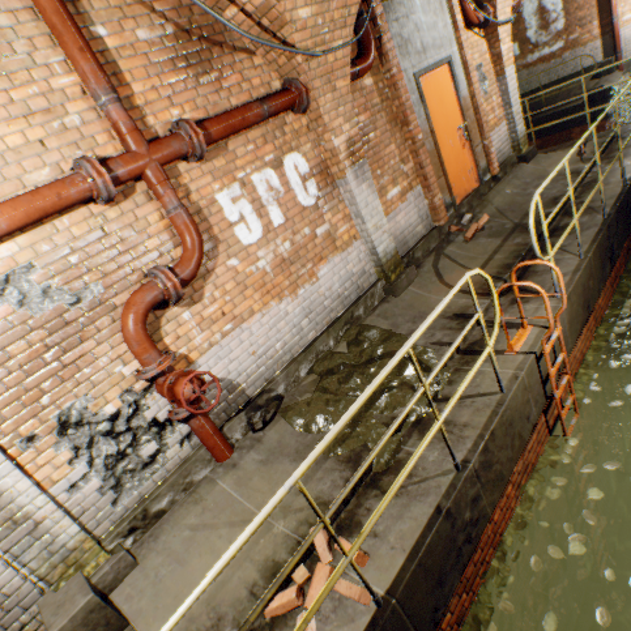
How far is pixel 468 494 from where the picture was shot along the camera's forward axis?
11.0 ft

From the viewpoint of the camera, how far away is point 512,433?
3.93 m

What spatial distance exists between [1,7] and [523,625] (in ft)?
24.2

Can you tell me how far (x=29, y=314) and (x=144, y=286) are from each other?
884mm

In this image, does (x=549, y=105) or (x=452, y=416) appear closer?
(x=452, y=416)

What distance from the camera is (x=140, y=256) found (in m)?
3.99

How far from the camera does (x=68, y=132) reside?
12.0 feet

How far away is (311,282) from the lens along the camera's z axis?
533 centimetres

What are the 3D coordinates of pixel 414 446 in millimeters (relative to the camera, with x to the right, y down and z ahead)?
(958, 1262, 3872)

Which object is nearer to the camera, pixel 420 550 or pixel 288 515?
pixel 420 550

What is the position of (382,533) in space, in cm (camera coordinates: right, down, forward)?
(54, 176, 319)

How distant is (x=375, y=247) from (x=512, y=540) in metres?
3.92

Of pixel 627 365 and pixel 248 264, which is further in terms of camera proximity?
pixel 627 365

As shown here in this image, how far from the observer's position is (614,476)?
6.73 metres

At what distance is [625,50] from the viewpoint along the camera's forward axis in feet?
46.8

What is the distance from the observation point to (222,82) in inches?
182

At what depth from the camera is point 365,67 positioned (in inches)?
228

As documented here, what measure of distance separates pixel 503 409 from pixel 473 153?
5709mm

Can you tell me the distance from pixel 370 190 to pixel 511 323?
2.55 m

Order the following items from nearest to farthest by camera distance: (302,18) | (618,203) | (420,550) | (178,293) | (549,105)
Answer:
(420,550), (178,293), (302,18), (618,203), (549,105)

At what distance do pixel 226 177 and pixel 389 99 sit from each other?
10.6 ft

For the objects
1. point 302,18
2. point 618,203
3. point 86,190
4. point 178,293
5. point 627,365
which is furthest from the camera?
point 627,365

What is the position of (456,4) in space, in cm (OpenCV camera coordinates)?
(238, -515, 738)
